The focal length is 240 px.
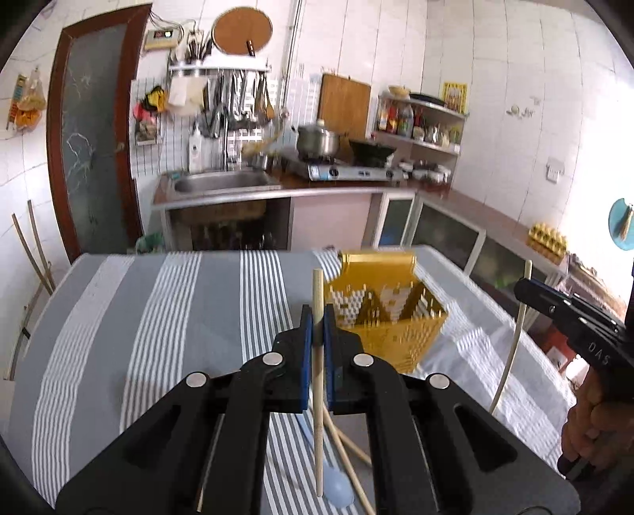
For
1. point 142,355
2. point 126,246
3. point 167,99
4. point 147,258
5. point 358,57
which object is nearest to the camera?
point 142,355

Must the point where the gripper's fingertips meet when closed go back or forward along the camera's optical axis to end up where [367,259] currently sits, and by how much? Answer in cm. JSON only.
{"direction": "forward", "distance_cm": 16.0}

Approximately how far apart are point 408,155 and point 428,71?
2.989ft

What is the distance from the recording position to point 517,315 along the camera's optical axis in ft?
3.400

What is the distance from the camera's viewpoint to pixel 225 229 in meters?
1.485

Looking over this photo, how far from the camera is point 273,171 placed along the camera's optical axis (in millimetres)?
1343

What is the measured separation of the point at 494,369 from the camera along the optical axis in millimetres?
319

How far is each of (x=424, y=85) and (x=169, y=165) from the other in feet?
7.341

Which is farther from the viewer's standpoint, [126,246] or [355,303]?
[126,246]

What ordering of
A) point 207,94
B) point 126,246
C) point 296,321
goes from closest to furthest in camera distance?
point 296,321 < point 207,94 < point 126,246

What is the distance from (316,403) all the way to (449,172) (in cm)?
209.0

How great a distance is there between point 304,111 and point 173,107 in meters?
0.858

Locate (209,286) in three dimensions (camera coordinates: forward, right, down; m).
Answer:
(0.437, -0.206, 0.066)

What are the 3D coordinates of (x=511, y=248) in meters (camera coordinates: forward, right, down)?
(1.002, 1.046, -0.023)

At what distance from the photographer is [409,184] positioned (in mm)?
1586

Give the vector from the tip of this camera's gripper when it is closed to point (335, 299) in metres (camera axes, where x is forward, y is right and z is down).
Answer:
(0.173, 0.025, 0.025)

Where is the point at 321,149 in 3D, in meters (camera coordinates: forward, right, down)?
(1.233, 0.025, -0.555)

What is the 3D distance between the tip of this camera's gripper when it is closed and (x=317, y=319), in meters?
0.020

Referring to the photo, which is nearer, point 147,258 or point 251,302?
point 251,302

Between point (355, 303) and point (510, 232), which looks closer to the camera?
point (355, 303)

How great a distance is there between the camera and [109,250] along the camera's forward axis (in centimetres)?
120.3

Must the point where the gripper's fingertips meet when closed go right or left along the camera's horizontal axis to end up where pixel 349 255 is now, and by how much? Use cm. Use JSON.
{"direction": "right", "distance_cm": 3.9}

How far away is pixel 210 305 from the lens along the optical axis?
39.7 cm

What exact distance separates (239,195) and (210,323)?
0.691 metres

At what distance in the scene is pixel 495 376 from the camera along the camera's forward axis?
305 mm

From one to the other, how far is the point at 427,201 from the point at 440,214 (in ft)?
0.390

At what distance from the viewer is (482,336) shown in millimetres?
382
